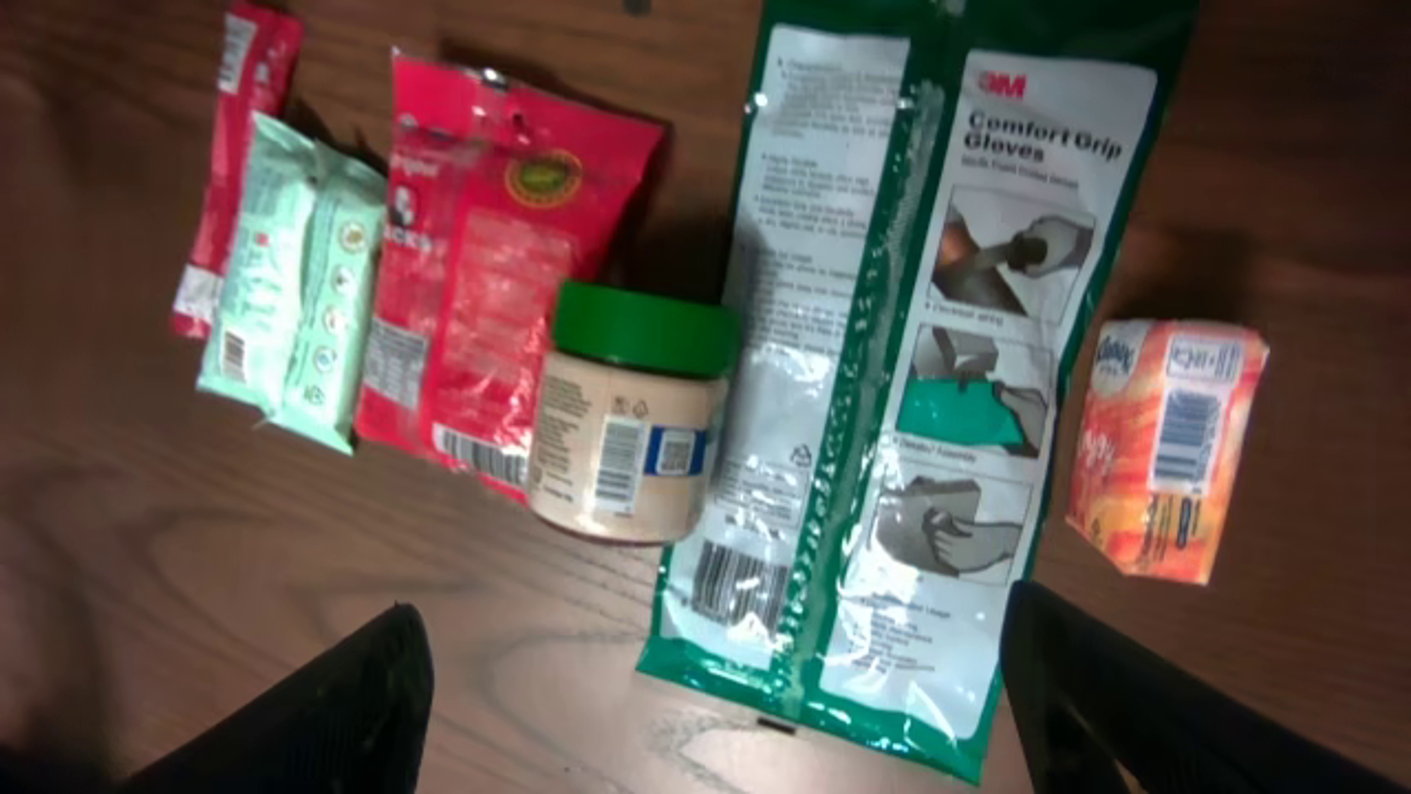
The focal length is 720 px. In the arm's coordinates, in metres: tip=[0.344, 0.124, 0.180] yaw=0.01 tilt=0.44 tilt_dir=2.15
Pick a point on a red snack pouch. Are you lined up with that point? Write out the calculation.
Red snack pouch: pixel (261, 31)
Where the gripper would land: (820, 460)
Gap right in the picture ~ -0.248 m
Gap up in the picture ~ 0.182 m
Picture right, in the arm's axes = (cos(yaw), sin(yaw)) = (cos(0.01), sin(0.01)) = (1.000, 0.010)
Picture up, in the arm's axes = (-sin(yaw), cos(yaw)) = (-0.010, 1.000)
Move = gap right * picture right + gap up * picture up = -0.248 * (1.000, 0.010) + 0.182 * (-0.010, 1.000) = (-0.250, 0.180) m
New position = tip + move = (0.344, 0.124) + (-0.250, 0.180) = (0.094, 0.304) m
Distance to move = sqrt((-0.250)**2 + 0.180**2) = 0.308 m
Lined up (within 0.02 m)? 0.308 >= 0.02, so no
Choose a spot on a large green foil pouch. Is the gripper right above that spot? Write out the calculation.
Large green foil pouch: pixel (953, 122)
Where the gripper would land: (820, 460)
Gap right in the picture ~ 0.043 m
Gap up in the picture ~ 0.118 m
Picture right, in the arm's axes = (cos(yaw), sin(yaw)) = (cos(0.01), sin(0.01)) = (1.000, 0.010)
Picture up, in the arm's axes = (-sin(yaw), cos(yaw)) = (-0.010, 1.000)
Move = gap right * picture right + gap up * picture up = 0.043 * (1.000, 0.010) + 0.118 * (-0.010, 1.000) = (0.042, 0.118) m
New position = tip + move = (0.344, 0.124) + (0.042, 0.118) = (0.386, 0.242) m
Distance to move = sqrt(0.042**2 + 0.118**2) = 0.125 m
Lined up (within 0.02 m)? 0.125 >= 0.02, so no
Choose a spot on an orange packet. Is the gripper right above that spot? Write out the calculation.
Orange packet: pixel (1178, 371)
Where the gripper would land: (820, 460)
Gap right in the picture ~ 0.102 m
Gap up in the picture ~ 0.035 m
Picture right, in the arm's axes = (cos(yaw), sin(yaw)) = (cos(0.01), sin(0.01)) = (1.000, 0.010)
Picture up, in the arm's axes = (-sin(yaw), cos(yaw)) = (-0.010, 1.000)
Move = gap right * picture right + gap up * picture up = 0.102 * (1.000, 0.010) + 0.035 * (-0.010, 1.000) = (0.102, 0.036) m
New position = tip + move = (0.344, 0.124) + (0.102, 0.036) = (0.446, 0.160) m
Distance to move = sqrt(0.102**2 + 0.036**2) = 0.108 m
Lined up (within 0.02 m)? 0.108 >= 0.02, so no
